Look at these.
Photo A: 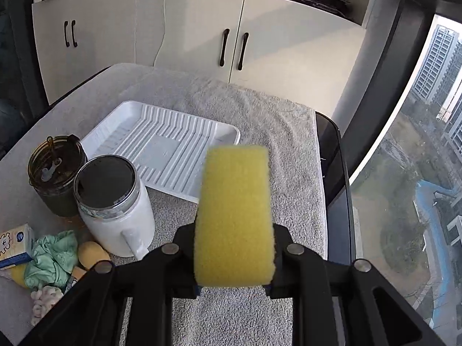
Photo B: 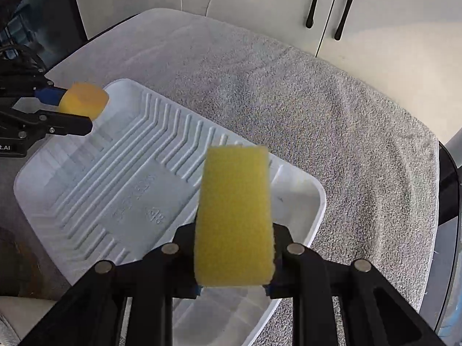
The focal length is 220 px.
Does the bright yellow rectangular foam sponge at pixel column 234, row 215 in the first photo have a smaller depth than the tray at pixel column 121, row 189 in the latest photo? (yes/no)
yes
